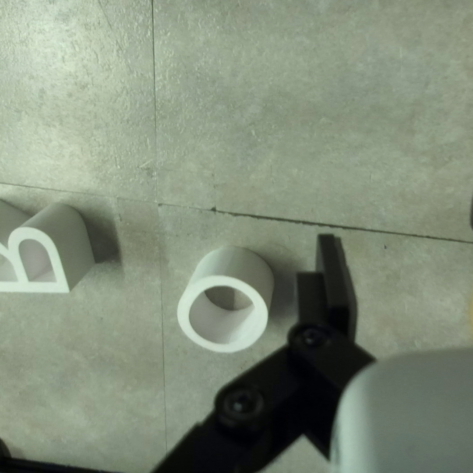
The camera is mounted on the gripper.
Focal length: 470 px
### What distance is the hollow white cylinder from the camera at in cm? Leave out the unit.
34.6

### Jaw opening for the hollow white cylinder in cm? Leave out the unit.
5.8

